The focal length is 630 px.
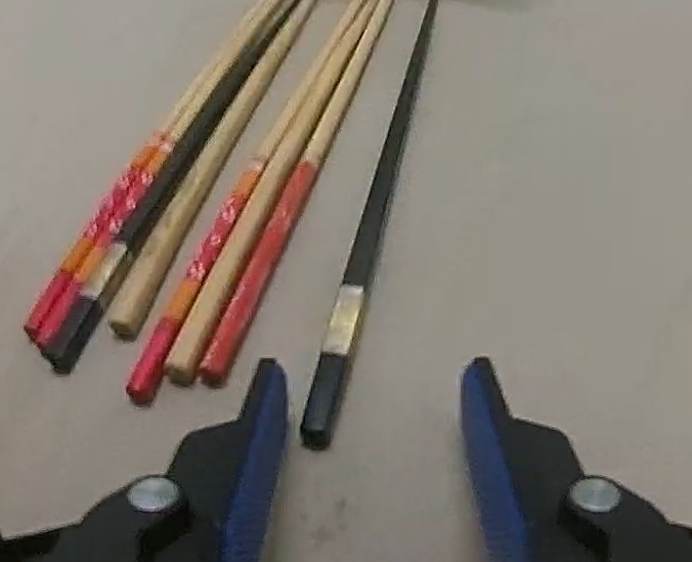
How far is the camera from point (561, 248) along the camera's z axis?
0.17 meters

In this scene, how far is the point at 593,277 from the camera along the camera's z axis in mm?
158

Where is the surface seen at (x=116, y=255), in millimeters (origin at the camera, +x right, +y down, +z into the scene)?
(-64, -6, 168)

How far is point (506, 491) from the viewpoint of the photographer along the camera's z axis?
0.286 feet

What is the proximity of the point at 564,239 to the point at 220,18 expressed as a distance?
0.20 m

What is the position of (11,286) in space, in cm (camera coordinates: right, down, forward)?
(-10.0, 0.3, 17.0)

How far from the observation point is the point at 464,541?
0.11 metres

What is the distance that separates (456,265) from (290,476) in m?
0.07

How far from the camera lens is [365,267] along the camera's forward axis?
0.16 metres

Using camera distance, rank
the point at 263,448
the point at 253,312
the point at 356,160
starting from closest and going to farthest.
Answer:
the point at 263,448
the point at 253,312
the point at 356,160

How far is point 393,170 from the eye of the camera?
18.9cm

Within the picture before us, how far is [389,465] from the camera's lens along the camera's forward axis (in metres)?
0.13

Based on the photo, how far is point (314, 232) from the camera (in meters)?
0.18

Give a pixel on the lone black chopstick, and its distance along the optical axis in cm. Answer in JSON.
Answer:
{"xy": [388, 179], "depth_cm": 18.6}

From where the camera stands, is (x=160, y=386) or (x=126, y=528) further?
(x=160, y=386)

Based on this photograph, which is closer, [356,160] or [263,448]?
[263,448]

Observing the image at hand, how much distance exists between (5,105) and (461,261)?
0.21 metres

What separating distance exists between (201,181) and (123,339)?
59 mm
